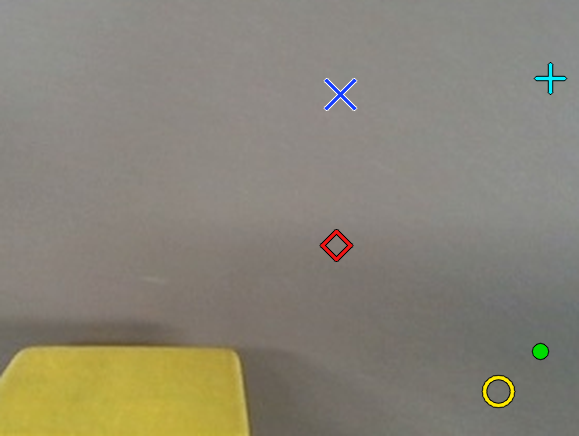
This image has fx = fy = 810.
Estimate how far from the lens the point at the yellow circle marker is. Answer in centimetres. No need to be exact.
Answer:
Looks like 21 cm.
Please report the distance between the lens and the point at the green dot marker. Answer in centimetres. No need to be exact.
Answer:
21 cm, roughly.
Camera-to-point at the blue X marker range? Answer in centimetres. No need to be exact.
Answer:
That's 20 cm.
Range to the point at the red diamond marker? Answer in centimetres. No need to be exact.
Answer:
It's roughly 20 cm from the lens.
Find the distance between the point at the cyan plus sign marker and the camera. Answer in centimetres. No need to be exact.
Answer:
Depth: 20 cm.
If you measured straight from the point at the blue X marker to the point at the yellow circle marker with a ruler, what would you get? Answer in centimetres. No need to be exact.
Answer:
I get 8 cm.
